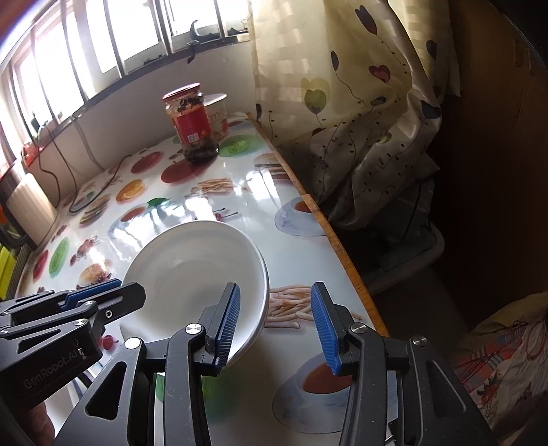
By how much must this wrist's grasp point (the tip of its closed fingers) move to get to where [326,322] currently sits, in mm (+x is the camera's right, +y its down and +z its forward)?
(22, 3, -44)

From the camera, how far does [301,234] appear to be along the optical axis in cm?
20.5

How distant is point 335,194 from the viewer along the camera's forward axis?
443 mm

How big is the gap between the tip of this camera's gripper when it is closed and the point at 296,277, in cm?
5.1

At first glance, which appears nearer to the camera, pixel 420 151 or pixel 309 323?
pixel 309 323

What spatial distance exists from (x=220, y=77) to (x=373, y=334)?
1.934ft

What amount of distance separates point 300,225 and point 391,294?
714mm

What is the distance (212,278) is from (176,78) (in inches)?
20.65

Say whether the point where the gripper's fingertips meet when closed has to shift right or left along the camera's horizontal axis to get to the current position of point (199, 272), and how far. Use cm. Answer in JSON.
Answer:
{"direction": "left", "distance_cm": 5.9}

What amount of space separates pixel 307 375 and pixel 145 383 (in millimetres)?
112

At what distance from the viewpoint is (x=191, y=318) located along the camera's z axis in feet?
0.499

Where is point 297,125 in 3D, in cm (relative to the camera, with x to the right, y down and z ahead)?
(5.0, -22.8, 40.5)

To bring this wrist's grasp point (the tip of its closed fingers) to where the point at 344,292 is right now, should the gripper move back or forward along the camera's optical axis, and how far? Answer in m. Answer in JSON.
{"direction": "forward", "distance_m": 0.032}

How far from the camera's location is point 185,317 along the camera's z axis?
150mm

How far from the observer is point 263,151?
1.071 feet

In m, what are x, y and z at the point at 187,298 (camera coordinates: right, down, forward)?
(-0.070, 0.053, 0.156)

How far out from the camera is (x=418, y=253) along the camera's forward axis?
1.701 ft

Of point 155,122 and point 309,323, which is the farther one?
point 155,122

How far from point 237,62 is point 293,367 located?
0.609 metres

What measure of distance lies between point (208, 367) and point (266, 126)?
47.8 centimetres

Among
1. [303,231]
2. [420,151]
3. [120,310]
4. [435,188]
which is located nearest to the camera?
[120,310]

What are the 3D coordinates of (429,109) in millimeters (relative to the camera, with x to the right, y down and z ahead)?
(285, -225, 256)

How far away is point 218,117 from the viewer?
1.167ft

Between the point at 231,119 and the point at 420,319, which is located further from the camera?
the point at 420,319

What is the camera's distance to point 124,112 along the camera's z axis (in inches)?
15.48

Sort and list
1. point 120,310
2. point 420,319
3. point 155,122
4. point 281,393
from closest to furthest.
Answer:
point 120,310
point 281,393
point 155,122
point 420,319

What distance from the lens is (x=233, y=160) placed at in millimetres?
323
